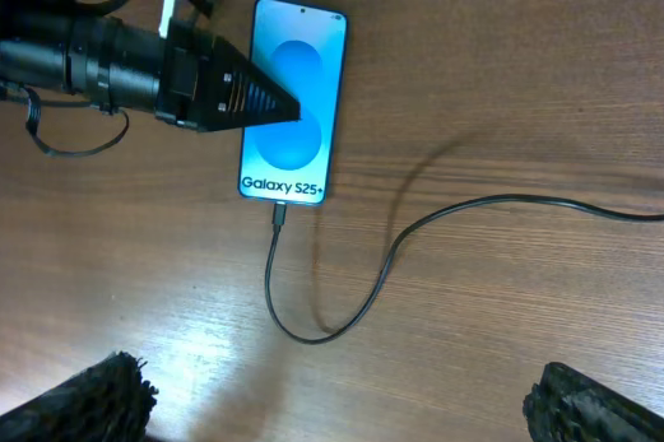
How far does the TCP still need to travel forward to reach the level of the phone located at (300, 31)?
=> Approx. 30.4 cm.
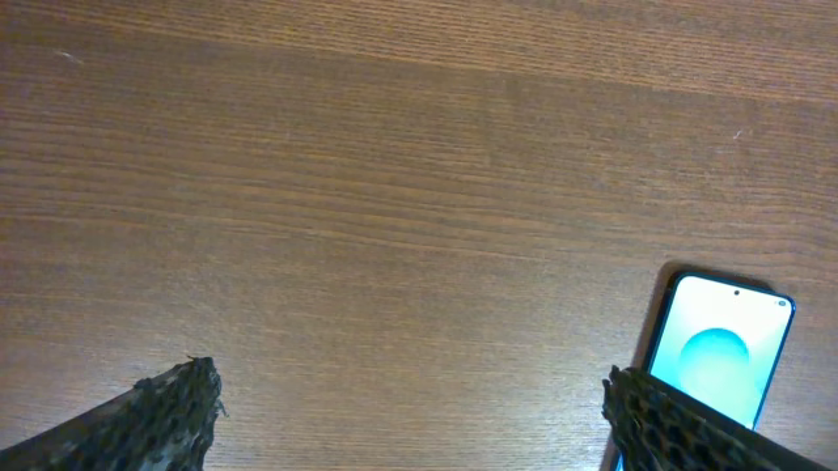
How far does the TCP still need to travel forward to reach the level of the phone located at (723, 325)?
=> Approx. 13.5 cm.
